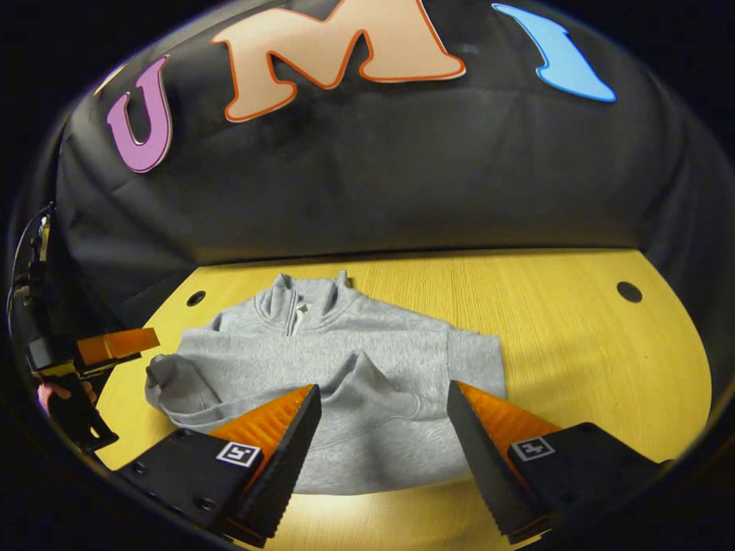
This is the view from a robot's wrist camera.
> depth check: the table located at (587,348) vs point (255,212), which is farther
point (255,212)
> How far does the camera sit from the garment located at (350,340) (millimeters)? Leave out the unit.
280
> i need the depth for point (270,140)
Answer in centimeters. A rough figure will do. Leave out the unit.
35
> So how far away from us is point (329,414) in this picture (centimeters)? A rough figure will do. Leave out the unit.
20
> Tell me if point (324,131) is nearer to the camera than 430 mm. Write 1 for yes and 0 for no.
1
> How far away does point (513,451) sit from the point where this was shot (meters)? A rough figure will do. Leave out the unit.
0.06
